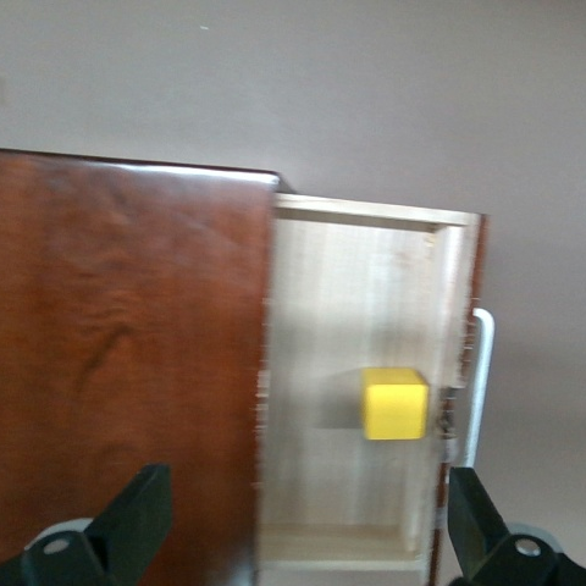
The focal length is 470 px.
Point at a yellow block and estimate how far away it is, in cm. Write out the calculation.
Position in the image: (394, 391)
Opposite edges: (395, 368), (395, 438)
Apparent size = 438 - 368 = 70 px
True size ≈ 6.3 cm
Distance = focal length × true size / apparent size = 470 × 6.3 / 70 = 42.3 cm
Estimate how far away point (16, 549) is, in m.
0.354
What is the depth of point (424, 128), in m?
0.522
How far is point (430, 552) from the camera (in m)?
0.410
